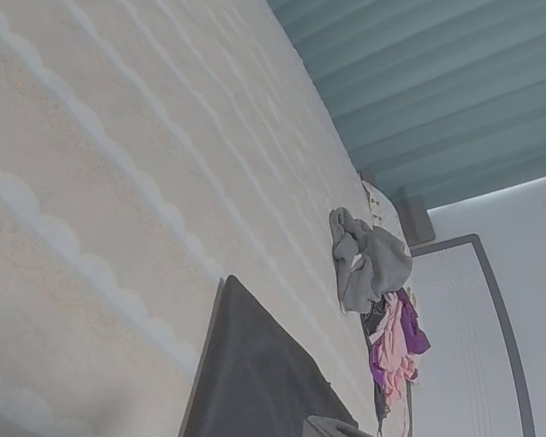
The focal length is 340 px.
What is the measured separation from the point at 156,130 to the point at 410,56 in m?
1.59

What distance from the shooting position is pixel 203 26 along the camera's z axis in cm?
42.2

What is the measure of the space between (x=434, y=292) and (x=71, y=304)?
1647 millimetres

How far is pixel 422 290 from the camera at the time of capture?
1.57 metres

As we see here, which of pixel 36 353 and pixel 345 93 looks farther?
pixel 345 93

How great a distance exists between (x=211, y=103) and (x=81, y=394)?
304 mm

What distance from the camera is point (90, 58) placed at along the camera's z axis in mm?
202

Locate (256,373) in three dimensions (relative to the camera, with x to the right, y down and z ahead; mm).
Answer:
(-8, 117, 252)

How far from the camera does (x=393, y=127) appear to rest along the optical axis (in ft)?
5.72

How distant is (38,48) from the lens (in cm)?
16.1

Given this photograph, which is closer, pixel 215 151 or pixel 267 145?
pixel 215 151

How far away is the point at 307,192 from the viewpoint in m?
0.60

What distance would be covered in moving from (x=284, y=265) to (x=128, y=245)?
240 millimetres

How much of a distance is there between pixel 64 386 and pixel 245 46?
58.6 centimetres

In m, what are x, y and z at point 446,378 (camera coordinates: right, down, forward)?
(0.689, 0.562, 1.225)

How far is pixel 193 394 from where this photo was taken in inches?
7.73

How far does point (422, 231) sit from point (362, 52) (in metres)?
0.90

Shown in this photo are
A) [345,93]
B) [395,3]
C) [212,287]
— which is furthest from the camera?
[345,93]

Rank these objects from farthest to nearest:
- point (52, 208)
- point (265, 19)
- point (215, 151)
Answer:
point (265, 19)
point (215, 151)
point (52, 208)

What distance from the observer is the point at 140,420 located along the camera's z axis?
5.99 inches

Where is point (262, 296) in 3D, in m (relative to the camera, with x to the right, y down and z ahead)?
(-0.008, 0.073, 0.327)

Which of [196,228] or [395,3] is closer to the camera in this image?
[196,228]

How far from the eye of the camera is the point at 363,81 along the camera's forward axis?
5.289 ft
